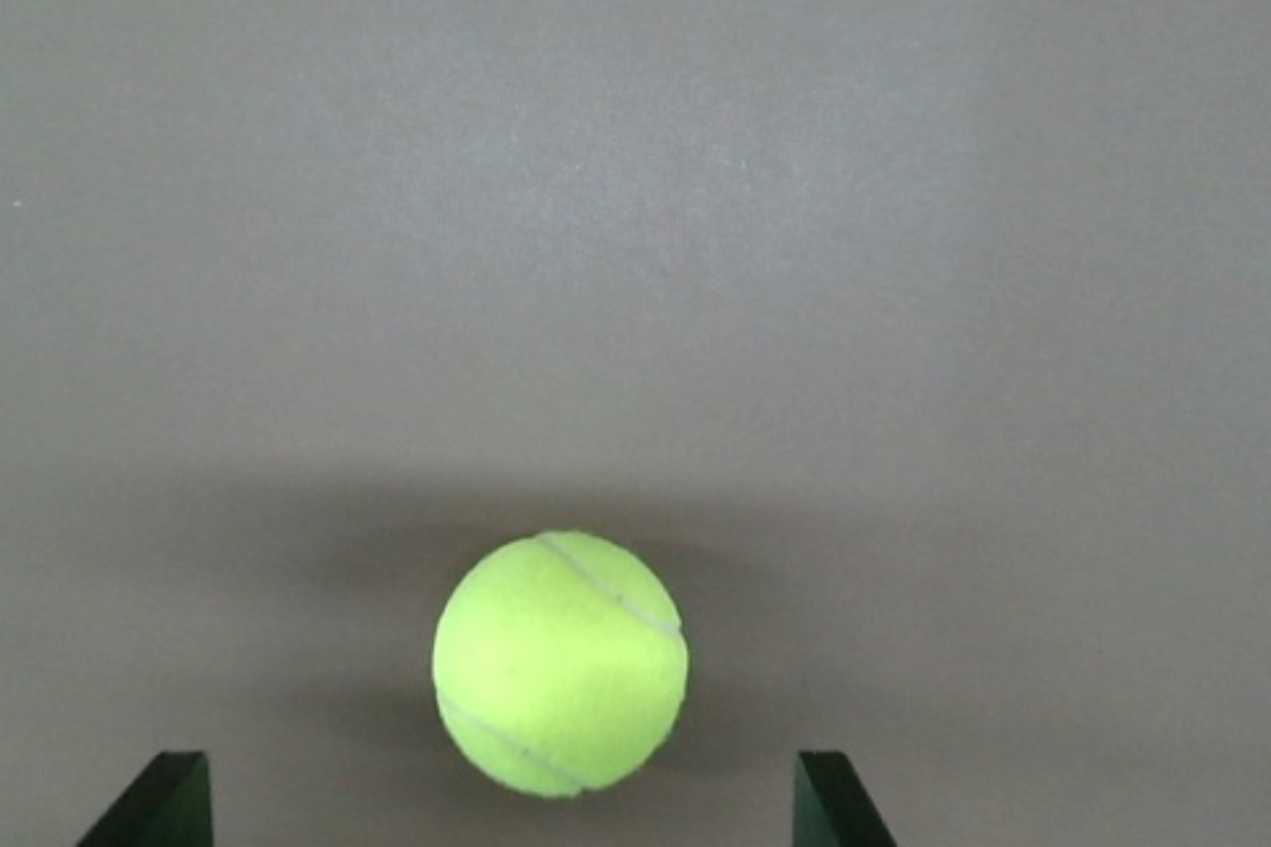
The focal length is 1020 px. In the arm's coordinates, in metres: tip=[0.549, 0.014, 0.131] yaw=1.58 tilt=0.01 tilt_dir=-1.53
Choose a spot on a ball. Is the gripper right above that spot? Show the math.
Ball: at (561, 664)
Going straight down, the gripper lands at: (530, 609)
Offset right in the image ≈ 0.007 m
Offset up in the image ≈ -0.013 m
Image right, in the arm's axes = (cos(yaw), sin(yaw)) = (cos(1.58), sin(1.58)) = (-0.009, 1.000)
Image up, in the arm's axes = (-sin(yaw), cos(yaw)) = (-1.000, -0.009)
Move = offset right · image right + offset up · image up = 0.007 · (-0.009, 1.000) + (-0.013) · (-1.000, -0.009) = (0.013, 0.007) m
Goal = tip + move = (0.549, 0.014) + (0.013, 0.007) = (0.562, 0.021) m
Distance to move = √(0.013² + 0.007²) = 0.015 m
Lined up (within 0.02 m)? 0.015 < 0.02, so yes
